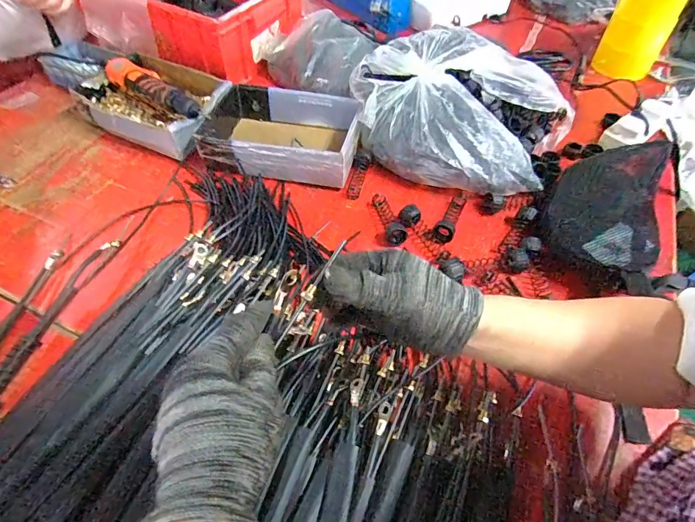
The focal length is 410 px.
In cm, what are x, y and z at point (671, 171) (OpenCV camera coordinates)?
(51.8, -14.3, 65.5)

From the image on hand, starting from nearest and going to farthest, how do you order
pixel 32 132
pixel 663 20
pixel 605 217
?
pixel 605 217
pixel 32 132
pixel 663 20

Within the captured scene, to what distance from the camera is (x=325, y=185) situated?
66.9 centimetres

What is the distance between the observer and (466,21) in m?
1.06

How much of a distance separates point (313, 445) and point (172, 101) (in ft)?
1.98

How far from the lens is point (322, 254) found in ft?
1.89

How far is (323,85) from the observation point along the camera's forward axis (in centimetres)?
78.1

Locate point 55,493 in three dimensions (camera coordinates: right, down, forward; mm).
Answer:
(-248, 198, 348)

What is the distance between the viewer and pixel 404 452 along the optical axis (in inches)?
16.48

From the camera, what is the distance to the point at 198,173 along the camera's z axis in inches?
27.23

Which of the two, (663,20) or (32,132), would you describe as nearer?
(32,132)

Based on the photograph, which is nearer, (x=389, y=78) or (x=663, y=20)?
(x=389, y=78)

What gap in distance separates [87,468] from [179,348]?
0.411ft

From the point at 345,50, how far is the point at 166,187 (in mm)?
457

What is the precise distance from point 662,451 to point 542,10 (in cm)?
112.7

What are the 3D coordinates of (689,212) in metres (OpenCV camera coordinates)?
(1.137, -0.160, 1.361)

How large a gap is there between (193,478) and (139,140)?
673 mm

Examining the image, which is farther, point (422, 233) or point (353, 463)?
point (422, 233)

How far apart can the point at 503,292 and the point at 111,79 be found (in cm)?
78.2

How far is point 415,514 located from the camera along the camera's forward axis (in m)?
0.39

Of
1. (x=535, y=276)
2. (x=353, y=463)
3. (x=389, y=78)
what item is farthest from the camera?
(x=389, y=78)

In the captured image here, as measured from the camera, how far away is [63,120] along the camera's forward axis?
0.78 metres

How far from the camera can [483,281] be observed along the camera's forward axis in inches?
22.00
